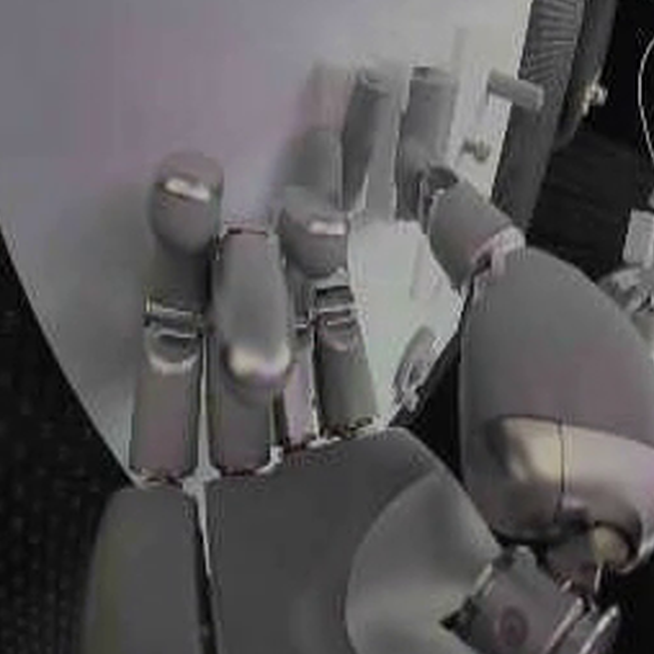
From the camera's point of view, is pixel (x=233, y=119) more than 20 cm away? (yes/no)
no
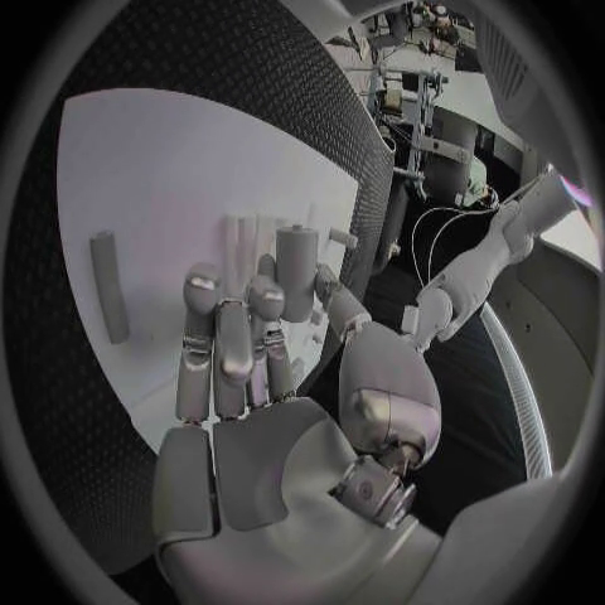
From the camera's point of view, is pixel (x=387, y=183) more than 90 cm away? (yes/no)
no
